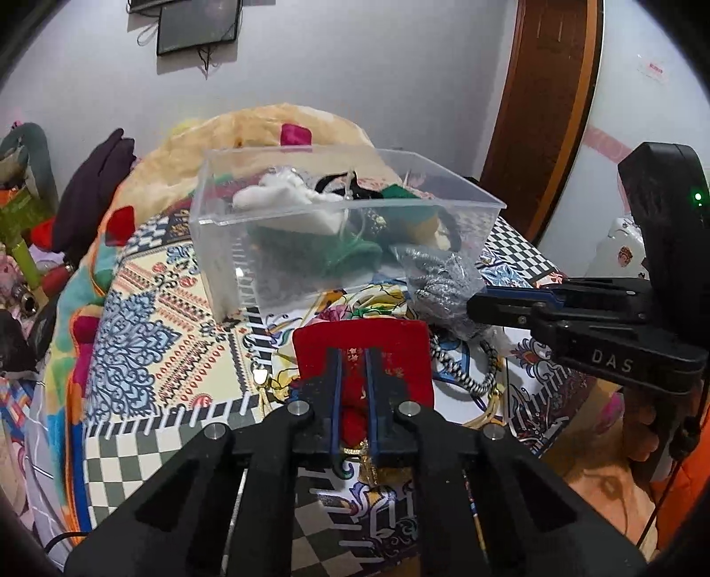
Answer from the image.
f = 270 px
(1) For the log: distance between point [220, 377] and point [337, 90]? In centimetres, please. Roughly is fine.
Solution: I get 158 cm.
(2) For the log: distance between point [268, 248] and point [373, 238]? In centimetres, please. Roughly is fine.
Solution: I get 7 cm.
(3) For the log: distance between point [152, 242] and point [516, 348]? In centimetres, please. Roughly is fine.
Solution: I get 35 cm.
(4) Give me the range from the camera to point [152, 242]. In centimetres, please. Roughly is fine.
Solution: Roughly 22 cm.
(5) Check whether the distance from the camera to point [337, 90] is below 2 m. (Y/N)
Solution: Y
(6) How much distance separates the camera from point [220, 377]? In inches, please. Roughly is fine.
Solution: 5 in from the camera.
